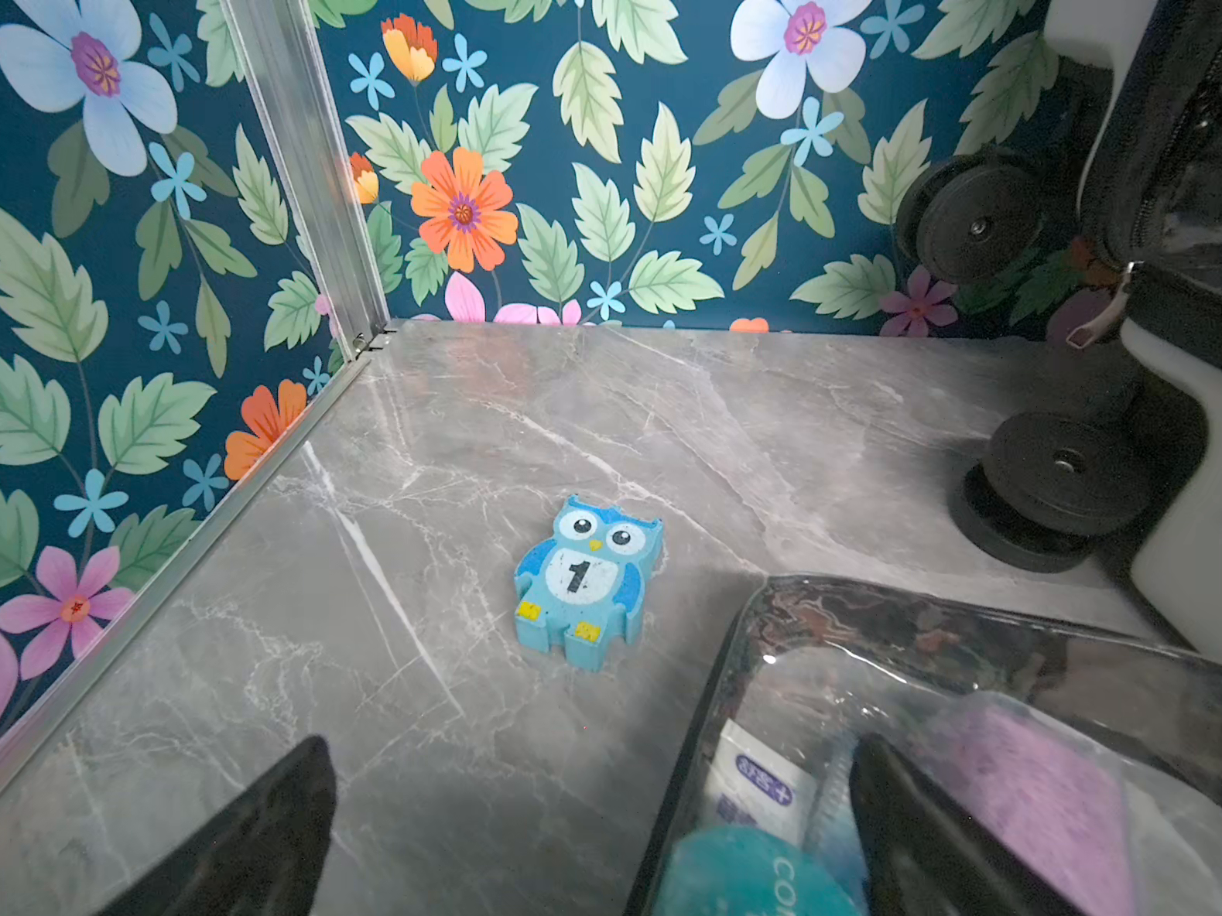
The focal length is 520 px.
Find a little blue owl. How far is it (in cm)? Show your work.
Location: (582, 578)
Opposite edges: (564, 651), (604, 509)
Apparent span = √((604 − 564)² + (651 − 509)²) = 148 px
Actual span ≈ 6.8 cm
Depth = focal length × actual span ÷ apparent span = 520 × 6.8 ÷ 148 = 23.9 cm
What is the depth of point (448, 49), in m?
0.369
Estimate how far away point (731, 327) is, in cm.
45.5
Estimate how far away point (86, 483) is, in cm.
27.2
